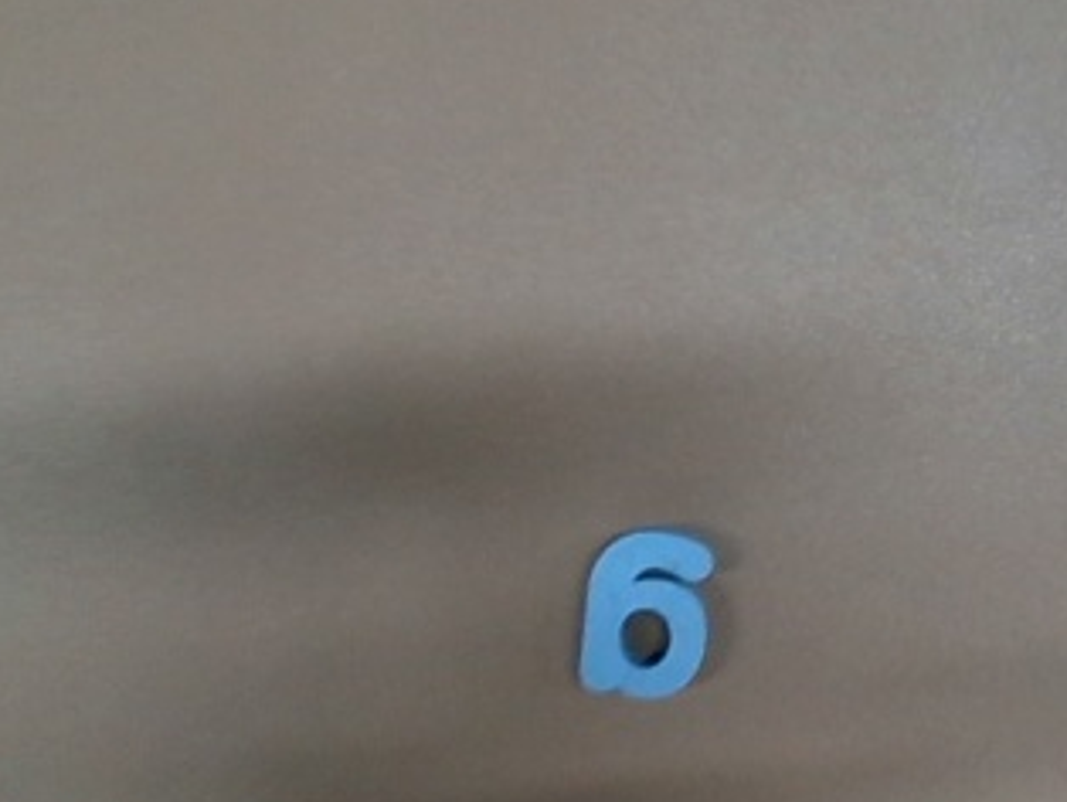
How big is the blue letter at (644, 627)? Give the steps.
Physical size ≈ 3.2 cm
Edges: (638, 698), (654, 532)
Size in the image = √((654 - 638)² + (698 - 532)²) = 167 px
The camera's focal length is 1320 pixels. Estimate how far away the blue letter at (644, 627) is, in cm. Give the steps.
Distance = focal length × physical size / size in the image = 1320 × 3.2 / 167 = 25.3 cm
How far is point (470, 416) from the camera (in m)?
0.26
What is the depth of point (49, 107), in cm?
25.7
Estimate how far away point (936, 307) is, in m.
0.26
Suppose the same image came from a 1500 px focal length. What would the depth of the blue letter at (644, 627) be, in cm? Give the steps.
Distance = focal length × physical size / size in the image = 1500 × 3.2 / 167 = 28.7 cm
